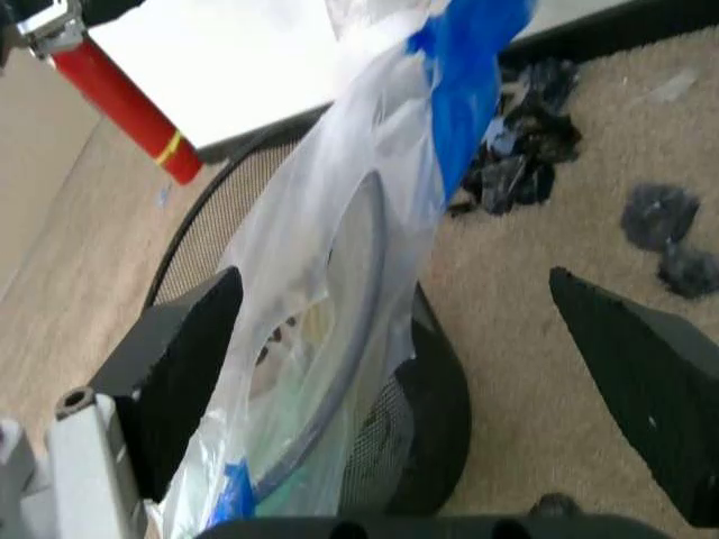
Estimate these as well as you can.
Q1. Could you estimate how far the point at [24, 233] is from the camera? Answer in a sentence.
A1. I'd say 1.578 metres.

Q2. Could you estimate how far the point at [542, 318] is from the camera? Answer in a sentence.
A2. I'd say 0.396 metres.

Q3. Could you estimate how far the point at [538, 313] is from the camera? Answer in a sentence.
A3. I'd say 0.399 metres.

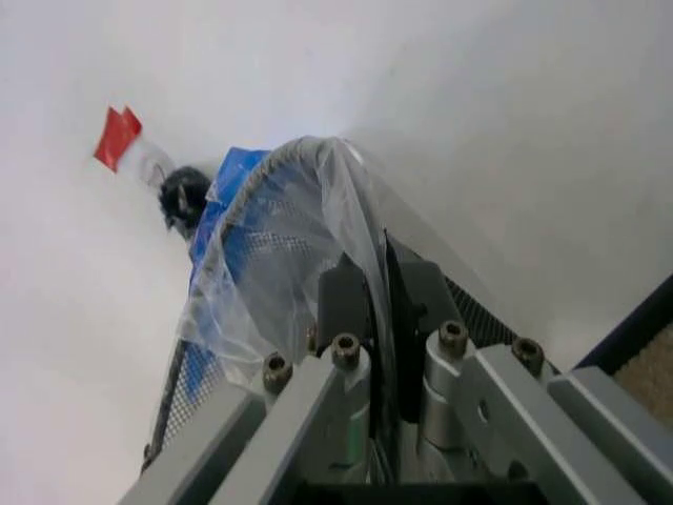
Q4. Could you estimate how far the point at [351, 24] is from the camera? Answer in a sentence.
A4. I'd say 0.337 metres.

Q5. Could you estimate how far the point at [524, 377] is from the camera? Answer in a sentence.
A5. I'd say 0.072 metres.

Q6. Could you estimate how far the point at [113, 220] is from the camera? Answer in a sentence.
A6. I'd say 0.402 metres.

